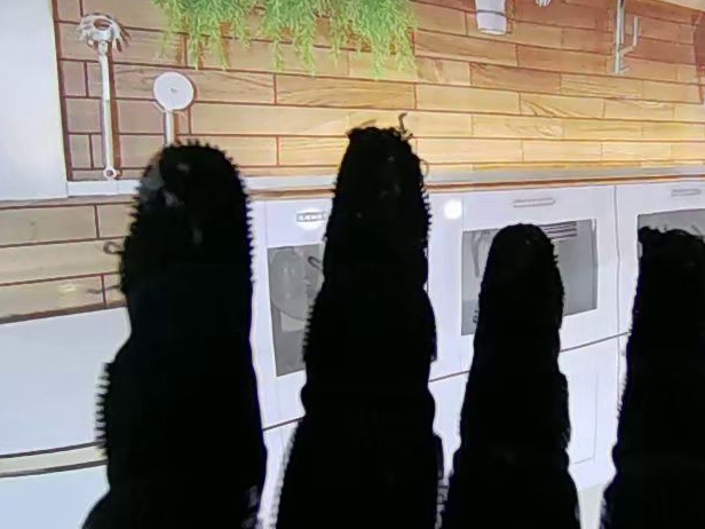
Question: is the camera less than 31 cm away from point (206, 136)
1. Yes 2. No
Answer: 2

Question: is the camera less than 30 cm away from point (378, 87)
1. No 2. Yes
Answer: 1

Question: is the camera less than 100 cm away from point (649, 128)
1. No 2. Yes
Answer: 2

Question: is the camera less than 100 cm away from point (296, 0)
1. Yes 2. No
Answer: 1

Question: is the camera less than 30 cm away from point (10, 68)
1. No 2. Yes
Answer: 1

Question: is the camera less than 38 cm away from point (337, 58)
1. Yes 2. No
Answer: 2

